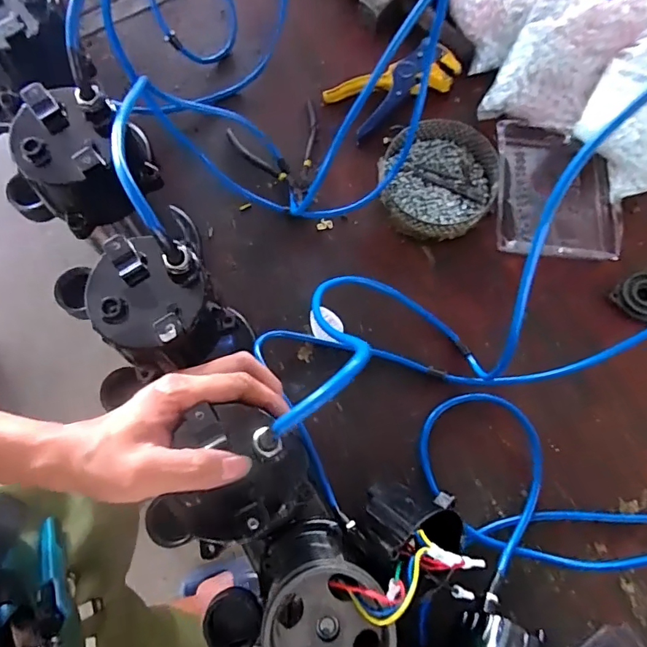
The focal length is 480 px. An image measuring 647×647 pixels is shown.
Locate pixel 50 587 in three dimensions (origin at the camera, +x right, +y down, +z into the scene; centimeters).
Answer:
(-23.9, 23.2, 40.6)

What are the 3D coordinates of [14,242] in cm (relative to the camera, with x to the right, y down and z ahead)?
(-114.5, -29.9, 174.4)

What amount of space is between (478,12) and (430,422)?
529mm

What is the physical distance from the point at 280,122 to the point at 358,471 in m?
0.446

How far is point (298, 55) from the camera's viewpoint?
66.4 centimetres

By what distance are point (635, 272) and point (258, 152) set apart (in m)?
0.482

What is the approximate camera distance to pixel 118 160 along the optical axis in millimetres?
303

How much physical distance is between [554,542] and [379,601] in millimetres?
289

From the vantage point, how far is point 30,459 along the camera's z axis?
287 mm

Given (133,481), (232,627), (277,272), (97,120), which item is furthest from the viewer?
(277,272)

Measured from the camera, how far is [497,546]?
1.633 ft

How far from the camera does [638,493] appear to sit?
0.538 m

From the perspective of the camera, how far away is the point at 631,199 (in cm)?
62.5

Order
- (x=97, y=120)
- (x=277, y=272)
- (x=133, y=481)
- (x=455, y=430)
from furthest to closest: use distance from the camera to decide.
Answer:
1. (x=277, y=272)
2. (x=455, y=430)
3. (x=97, y=120)
4. (x=133, y=481)

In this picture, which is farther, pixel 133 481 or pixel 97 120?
pixel 97 120

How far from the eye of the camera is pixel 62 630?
378 millimetres

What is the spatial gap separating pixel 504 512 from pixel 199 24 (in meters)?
0.753

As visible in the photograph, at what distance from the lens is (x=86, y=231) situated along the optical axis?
0.400 meters

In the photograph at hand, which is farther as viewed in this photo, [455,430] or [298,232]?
[298,232]

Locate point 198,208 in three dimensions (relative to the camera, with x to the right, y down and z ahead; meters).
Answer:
(-0.156, -0.142, 0.594)

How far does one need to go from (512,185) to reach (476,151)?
0.065 meters

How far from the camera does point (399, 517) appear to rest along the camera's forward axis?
440 mm

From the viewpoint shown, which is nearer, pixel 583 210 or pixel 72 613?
pixel 72 613
